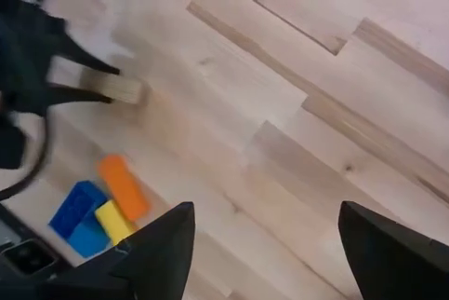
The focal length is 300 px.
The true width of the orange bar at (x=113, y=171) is 3.0 centimetres.
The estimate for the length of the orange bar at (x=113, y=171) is 7.5 centimetres.
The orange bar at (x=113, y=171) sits 32.9 centimetres from the camera.
